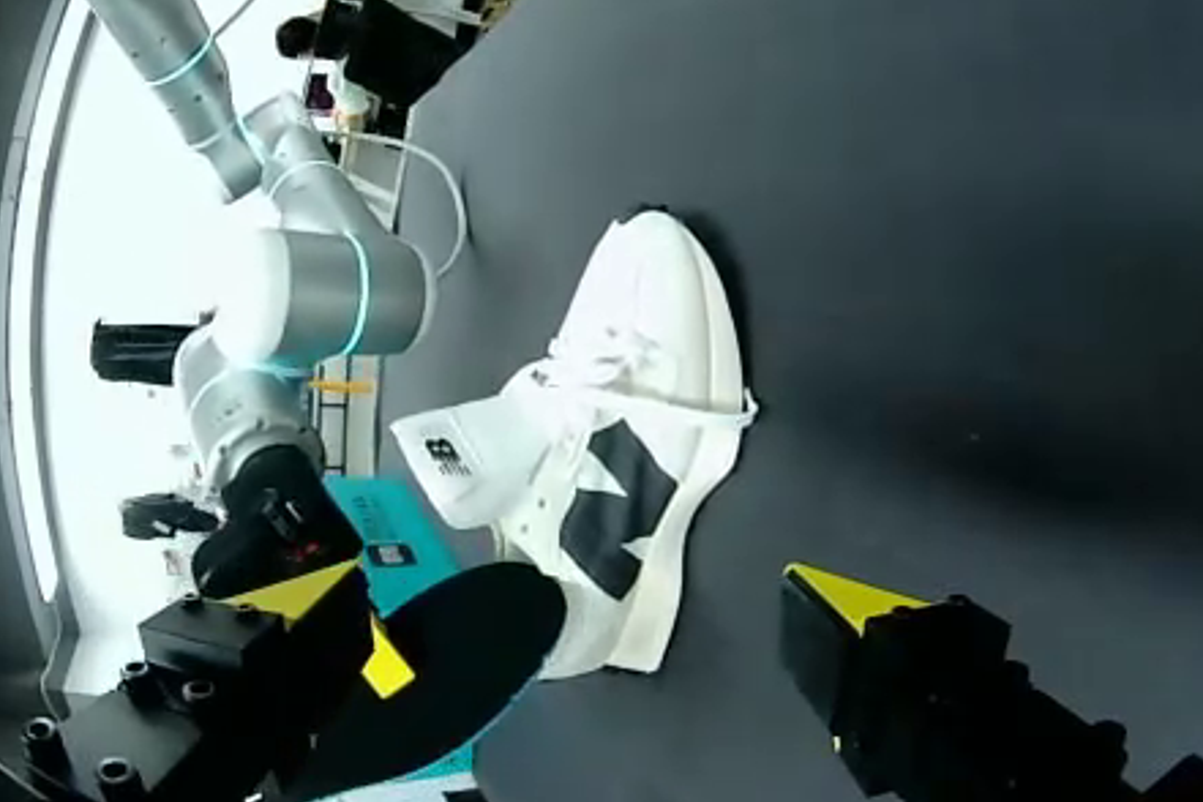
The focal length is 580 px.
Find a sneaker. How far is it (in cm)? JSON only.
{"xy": [631, 413], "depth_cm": 28.4}
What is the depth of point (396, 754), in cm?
21.9
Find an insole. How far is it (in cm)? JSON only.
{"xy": [440, 661], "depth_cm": 25.6}
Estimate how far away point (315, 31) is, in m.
1.908
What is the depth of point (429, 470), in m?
0.253
